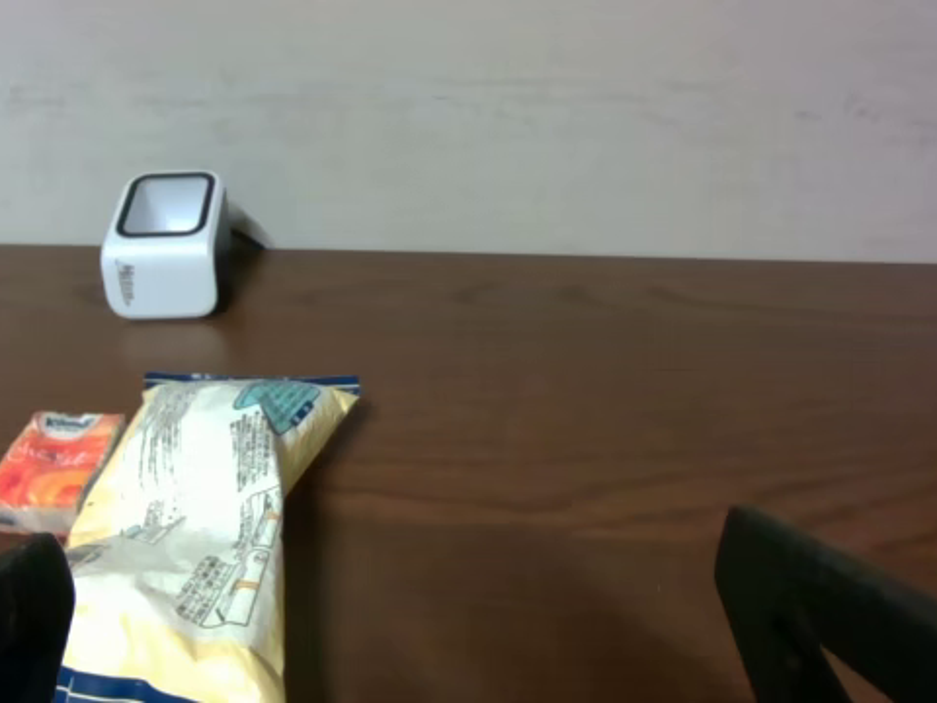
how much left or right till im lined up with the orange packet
Maybe 16.9cm left.
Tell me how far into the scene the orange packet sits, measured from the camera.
I'd estimate 30.0cm.
